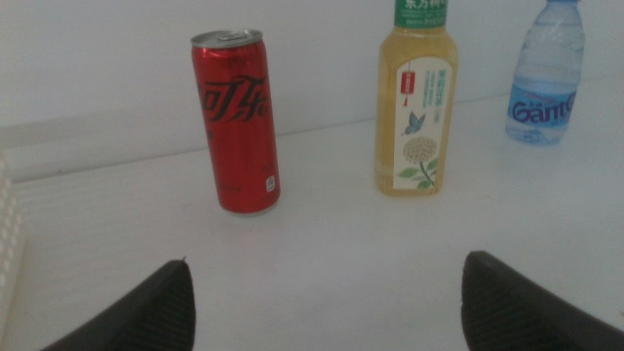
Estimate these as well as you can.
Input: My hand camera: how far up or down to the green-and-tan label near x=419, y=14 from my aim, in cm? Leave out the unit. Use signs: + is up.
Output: +6.1
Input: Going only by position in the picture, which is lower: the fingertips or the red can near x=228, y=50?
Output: The fingertips.
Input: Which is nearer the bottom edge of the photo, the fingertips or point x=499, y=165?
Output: The fingertips.
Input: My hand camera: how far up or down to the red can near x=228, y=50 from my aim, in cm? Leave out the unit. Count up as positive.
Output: +3.9
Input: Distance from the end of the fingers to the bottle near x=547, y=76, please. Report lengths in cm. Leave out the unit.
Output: 43.1
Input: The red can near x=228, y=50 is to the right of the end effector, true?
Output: Nope.
